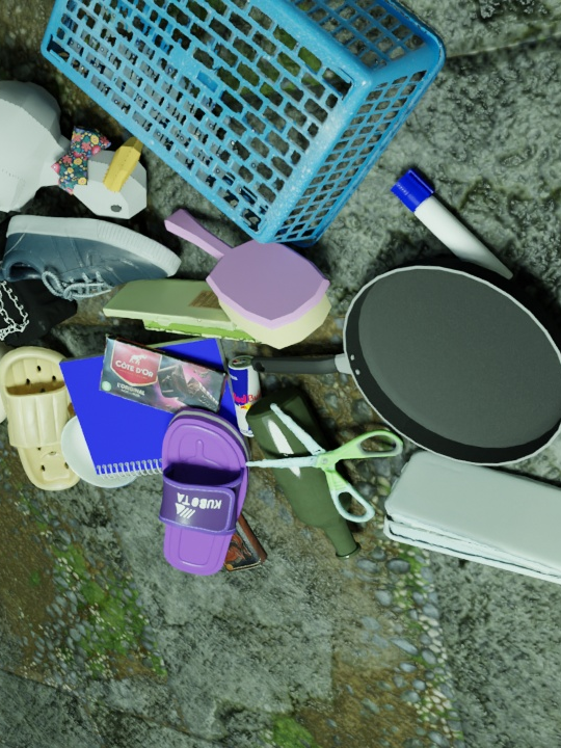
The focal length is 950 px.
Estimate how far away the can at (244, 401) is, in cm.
111.6
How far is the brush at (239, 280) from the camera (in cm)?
99.4
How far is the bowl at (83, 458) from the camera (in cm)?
127.4
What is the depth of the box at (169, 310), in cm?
108.5
